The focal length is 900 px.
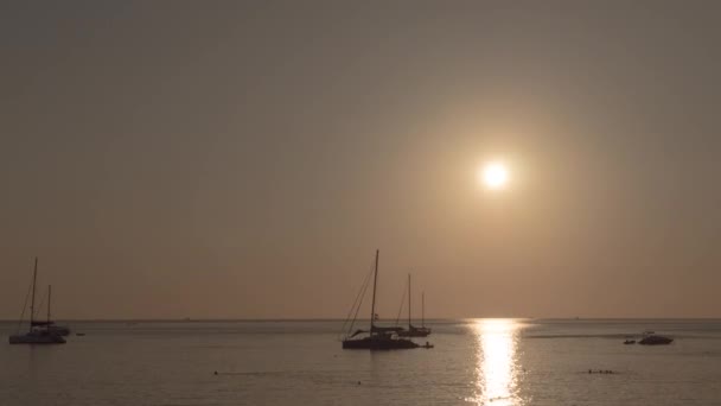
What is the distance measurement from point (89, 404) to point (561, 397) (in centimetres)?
3822

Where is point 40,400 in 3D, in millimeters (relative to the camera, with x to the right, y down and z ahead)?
(-25960, 16038, 73250)

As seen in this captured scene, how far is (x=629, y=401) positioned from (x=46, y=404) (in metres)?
46.0

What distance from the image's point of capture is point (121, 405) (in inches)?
2712

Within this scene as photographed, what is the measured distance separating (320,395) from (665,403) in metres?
27.9

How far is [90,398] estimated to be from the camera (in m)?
74.2

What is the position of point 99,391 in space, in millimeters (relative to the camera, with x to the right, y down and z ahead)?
(-23143, 16636, 79812)

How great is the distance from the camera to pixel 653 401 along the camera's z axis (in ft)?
237

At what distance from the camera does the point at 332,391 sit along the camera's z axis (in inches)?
3118

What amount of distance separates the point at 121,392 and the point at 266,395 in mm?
13267

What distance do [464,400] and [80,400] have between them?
3096cm

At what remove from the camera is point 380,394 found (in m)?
76.8

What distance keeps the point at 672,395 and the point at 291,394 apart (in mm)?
32554

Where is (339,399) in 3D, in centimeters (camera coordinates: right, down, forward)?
(-168, 1590, 7306)

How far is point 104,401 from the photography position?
235ft

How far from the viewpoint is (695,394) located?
77.4m

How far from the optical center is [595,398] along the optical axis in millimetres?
73938

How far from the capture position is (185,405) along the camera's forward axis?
68312 mm
